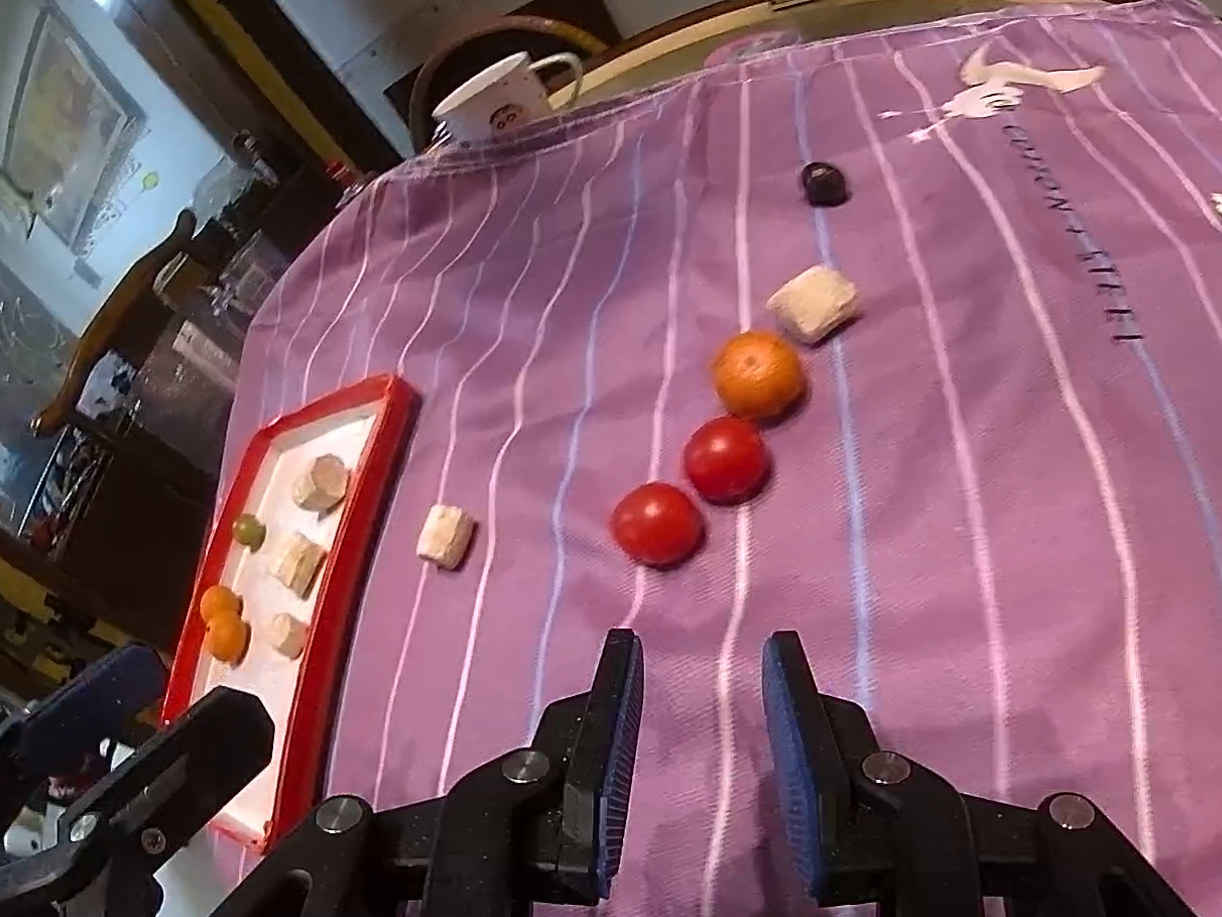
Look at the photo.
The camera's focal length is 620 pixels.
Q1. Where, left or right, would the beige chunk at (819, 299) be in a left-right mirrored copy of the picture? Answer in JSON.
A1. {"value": "left"}

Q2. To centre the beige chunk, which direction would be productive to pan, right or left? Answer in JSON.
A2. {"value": "right"}

